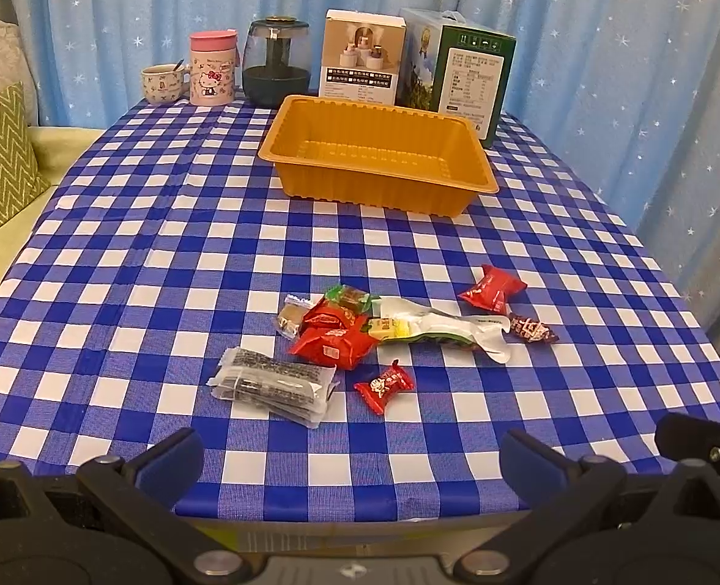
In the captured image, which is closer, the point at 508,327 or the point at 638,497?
the point at 638,497

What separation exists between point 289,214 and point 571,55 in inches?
31.48

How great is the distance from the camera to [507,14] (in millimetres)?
786

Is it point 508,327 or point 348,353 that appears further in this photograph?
point 508,327

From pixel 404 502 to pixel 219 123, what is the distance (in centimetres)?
64.2

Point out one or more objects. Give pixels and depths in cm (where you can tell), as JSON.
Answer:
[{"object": "wrappers", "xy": [331, 332], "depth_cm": 34.5}, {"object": "tablecloth", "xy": [132, 276], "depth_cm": 40.0}, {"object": "snacks", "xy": [364, 332]}, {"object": "orange tray", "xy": [303, 148]}, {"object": "curtain", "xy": [639, 57], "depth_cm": 80.3}]

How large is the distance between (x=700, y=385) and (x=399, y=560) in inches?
18.87

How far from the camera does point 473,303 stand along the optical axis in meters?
0.409

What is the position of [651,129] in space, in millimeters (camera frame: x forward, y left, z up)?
(926, -732, 421)

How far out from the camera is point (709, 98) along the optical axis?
31.36 inches

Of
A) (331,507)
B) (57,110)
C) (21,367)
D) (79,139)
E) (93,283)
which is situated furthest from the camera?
(57,110)

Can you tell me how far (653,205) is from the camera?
1059mm

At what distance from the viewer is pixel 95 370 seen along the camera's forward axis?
314 mm

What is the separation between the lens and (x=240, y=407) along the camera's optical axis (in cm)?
31.3

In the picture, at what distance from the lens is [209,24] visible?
94.3 centimetres

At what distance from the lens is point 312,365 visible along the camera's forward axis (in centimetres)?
34.6

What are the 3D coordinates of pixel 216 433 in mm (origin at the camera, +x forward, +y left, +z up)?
(293, 99, -97)

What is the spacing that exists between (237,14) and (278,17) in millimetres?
299
